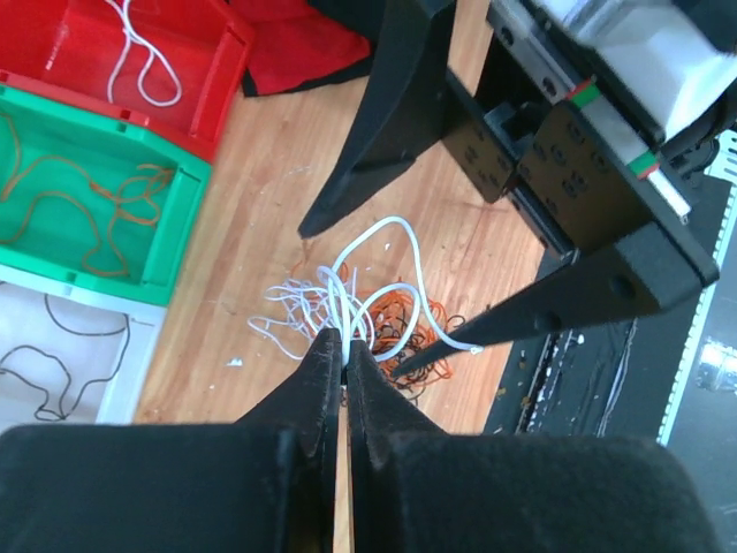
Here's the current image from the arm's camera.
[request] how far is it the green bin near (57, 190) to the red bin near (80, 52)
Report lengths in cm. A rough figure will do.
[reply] The straight-line distance between the green bin near (57, 190) and the red bin near (80, 52) is 12 cm.
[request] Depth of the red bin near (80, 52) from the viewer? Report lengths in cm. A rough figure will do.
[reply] The photo places the red bin near (80, 52) at a depth of 42 cm.
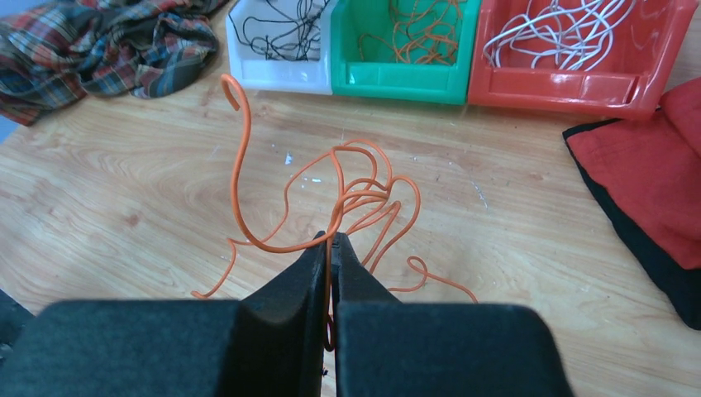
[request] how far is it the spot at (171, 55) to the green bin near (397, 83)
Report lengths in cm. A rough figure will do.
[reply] The straight-line distance between the spot at (171, 55) and the green bin near (397, 83) is 33 cm.
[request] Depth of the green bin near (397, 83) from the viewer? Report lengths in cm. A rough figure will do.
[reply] The photo places the green bin near (397, 83) at a depth of 30 cm.
